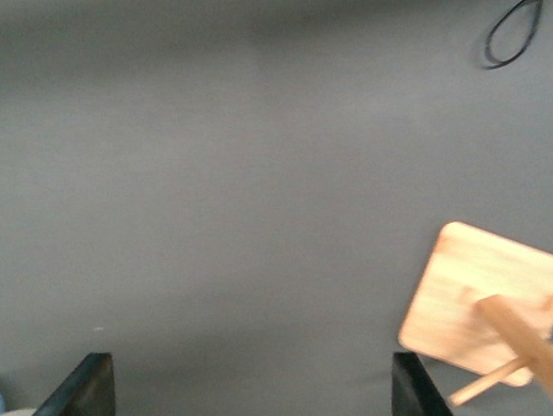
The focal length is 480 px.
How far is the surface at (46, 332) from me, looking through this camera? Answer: 619 mm
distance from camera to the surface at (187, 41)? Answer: 552 mm
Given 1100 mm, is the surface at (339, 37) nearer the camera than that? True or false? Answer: true
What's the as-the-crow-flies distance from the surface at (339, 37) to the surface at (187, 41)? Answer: 177 mm
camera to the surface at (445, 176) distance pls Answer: 548 mm
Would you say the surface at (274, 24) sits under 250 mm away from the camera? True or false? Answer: false
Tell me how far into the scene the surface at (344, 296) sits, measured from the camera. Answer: 578 mm
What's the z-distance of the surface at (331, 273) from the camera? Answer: 575 mm
